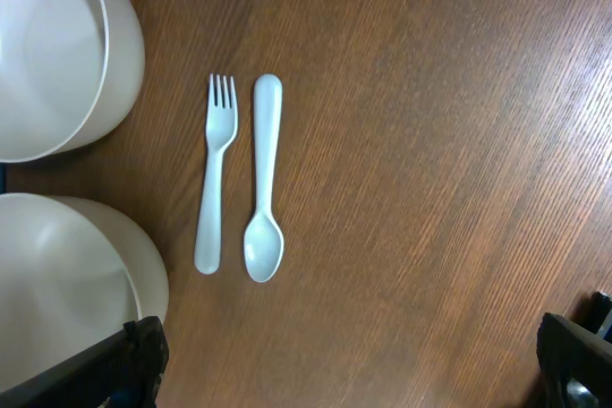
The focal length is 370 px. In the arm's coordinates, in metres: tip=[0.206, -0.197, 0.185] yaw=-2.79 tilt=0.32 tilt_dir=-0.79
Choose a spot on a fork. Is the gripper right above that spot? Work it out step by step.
Fork: pixel (221, 128)
Spot straight below the gripper: (377, 212)
Error right in the picture ≈ -0.123 m
Error up in the picture ≈ 0.064 m
Picture right, in the arm's axes = (cos(yaw), sin(yaw)) = (cos(-2.79), sin(-2.79)) = (-0.939, -0.344)
Picture up, in the arm's axes = (-sin(yaw), cos(yaw)) = (0.344, -0.939)
Move = error right · picture right + error up · picture up = -0.123 · (-0.939, -0.344) + 0.064 · (0.344, -0.939) = (0.138, -0.018) m
Target = tip + move = (0.206, -0.197) + (0.138, -0.018) = (0.344, -0.215) m
Length of the move = √(0.138² + (-0.018)²) = 0.139 m
Lined up (within 0.02 m)? 0.139 ≥ 0.02, so no
